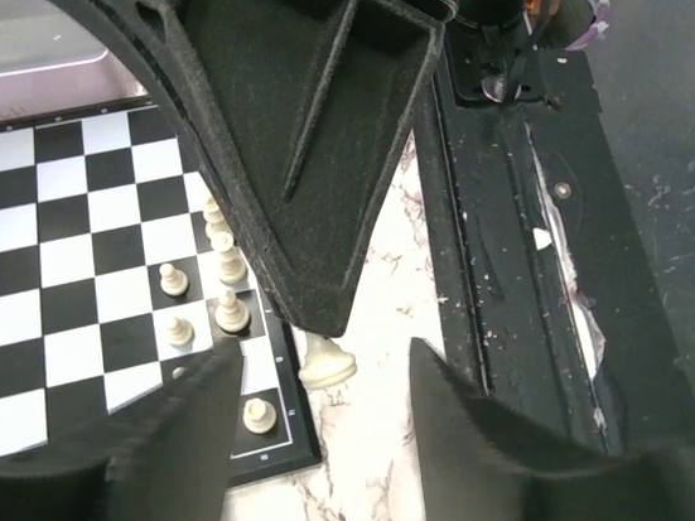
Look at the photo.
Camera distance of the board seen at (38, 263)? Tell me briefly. About 33.6 centimeters from the camera.
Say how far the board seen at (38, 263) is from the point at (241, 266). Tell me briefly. Somewhere around 12.6 centimeters.
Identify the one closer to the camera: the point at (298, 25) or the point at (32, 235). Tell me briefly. The point at (298, 25), it seems.
